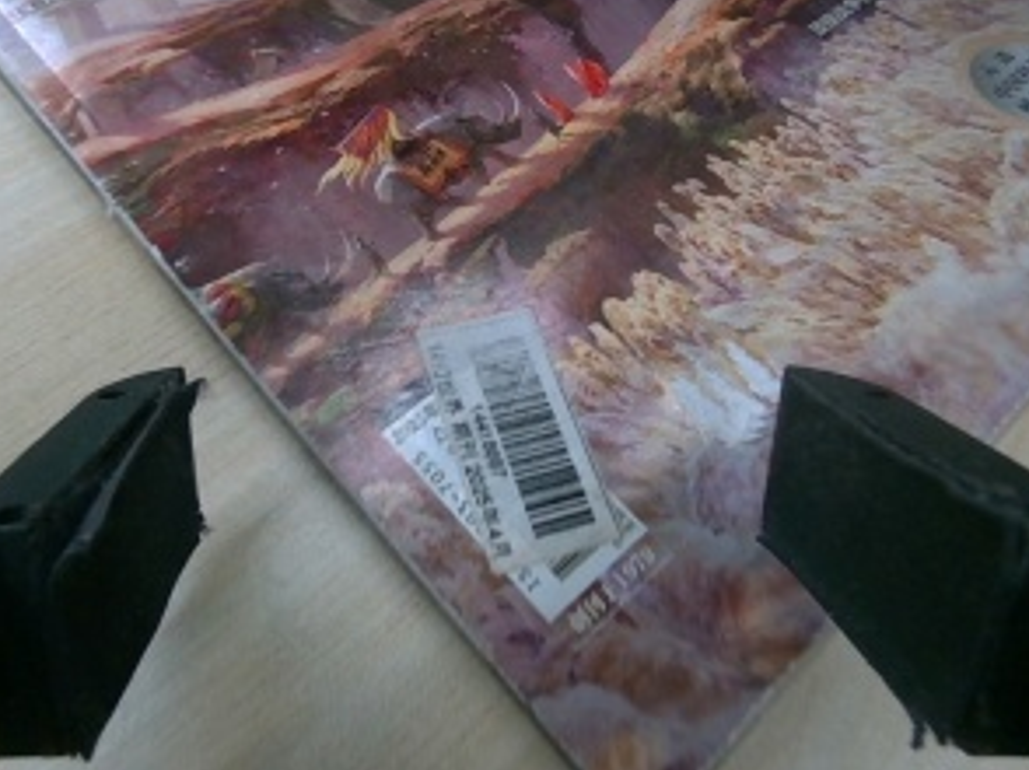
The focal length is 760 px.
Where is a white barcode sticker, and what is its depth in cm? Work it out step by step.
Position in the image: (516, 442)
Endpoints: (472, 324), (556, 554)
Span in pixels = √((556 - 472)² + (554 - 324)²) = 245 px
Real span ≈ 3.8 cm
Depth = focal length × real span / span in pixels = 760 × 3.8 / 245 = 11.8 cm
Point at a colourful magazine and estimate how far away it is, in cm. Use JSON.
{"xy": [537, 180], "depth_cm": 13.9}
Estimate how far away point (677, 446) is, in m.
0.114
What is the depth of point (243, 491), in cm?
11.5
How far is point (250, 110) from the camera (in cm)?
14.5
